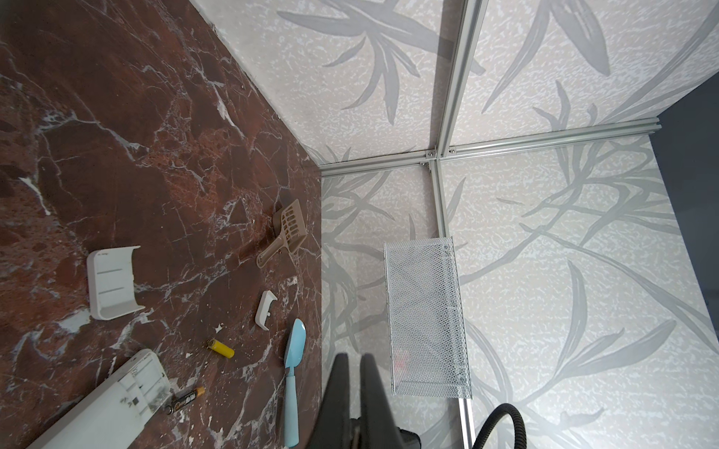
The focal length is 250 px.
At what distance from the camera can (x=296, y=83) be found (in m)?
0.526

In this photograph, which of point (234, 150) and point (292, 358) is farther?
point (292, 358)

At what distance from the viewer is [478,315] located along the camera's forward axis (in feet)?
2.293

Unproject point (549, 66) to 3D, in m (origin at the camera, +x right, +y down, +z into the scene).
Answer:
(0.392, -0.305, 0.523)

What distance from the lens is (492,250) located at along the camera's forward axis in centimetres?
72.7

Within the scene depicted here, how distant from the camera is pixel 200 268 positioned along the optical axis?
31.5 cm

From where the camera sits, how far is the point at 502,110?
0.643m

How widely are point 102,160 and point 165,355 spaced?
0.189m

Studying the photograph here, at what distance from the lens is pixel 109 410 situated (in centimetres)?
19.6

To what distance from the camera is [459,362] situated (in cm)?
63.3

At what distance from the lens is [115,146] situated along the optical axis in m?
0.231

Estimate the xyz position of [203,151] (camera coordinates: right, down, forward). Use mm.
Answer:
(-209, -92, 335)

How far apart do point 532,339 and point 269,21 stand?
0.874m

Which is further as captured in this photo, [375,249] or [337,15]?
[375,249]

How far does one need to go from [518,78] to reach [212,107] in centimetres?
60.2

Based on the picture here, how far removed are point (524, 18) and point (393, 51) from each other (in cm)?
22.0

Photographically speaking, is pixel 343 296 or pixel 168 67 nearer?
pixel 168 67

